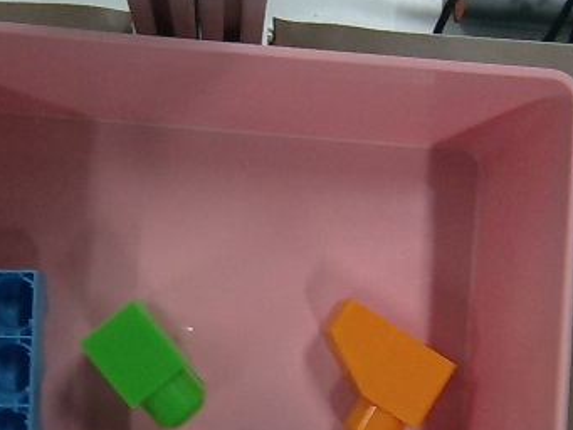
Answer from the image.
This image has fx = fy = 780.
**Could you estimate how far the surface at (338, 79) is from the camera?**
35 centimetres

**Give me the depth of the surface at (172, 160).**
41 centimetres

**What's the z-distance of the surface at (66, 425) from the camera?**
39 centimetres

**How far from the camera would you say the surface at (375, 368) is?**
37 centimetres

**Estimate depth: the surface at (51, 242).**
40 centimetres

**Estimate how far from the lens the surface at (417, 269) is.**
41 centimetres

